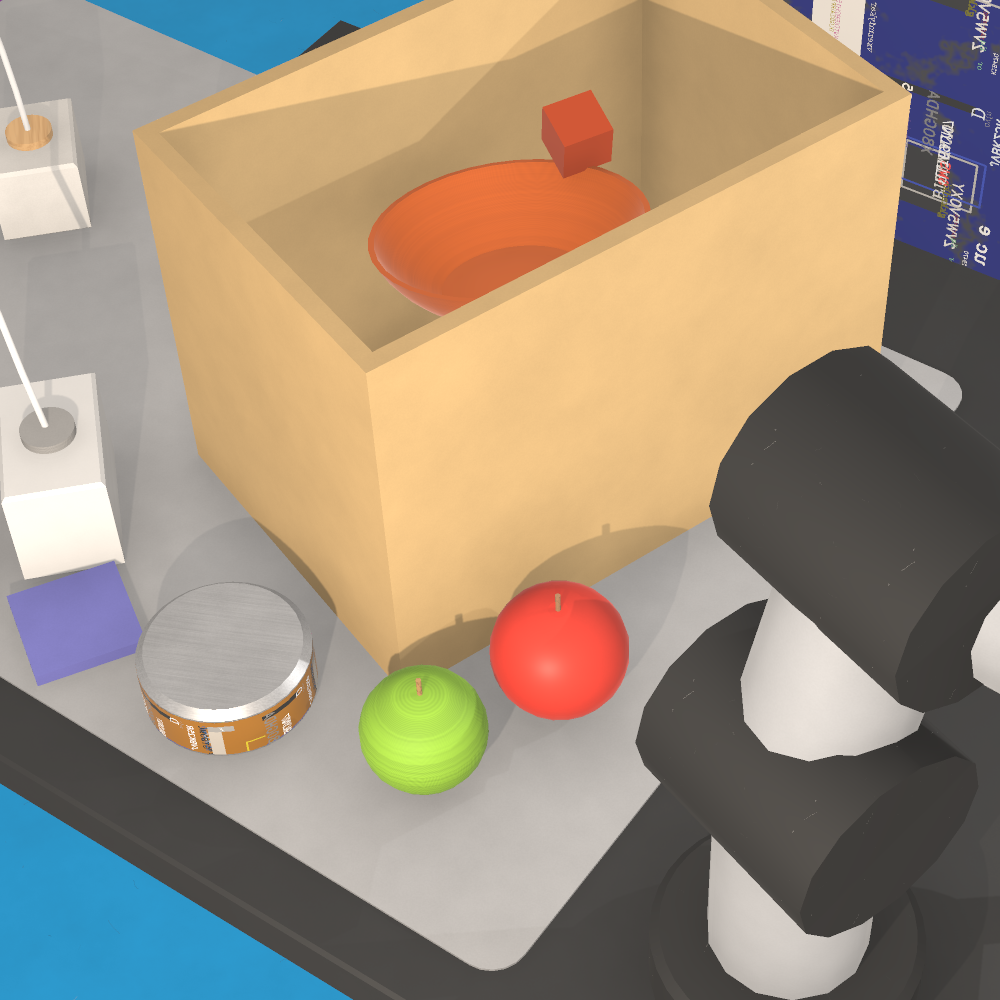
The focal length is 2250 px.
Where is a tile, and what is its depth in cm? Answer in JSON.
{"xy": [75, 622], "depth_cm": 112.4}
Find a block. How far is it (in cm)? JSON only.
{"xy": [577, 133], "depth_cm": 111.7}
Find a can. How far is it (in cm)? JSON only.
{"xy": [227, 668], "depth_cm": 106.5}
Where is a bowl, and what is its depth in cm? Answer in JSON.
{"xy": [493, 227], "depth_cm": 115.1}
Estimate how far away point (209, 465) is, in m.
1.199
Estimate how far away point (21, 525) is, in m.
1.122
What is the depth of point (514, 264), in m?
1.132
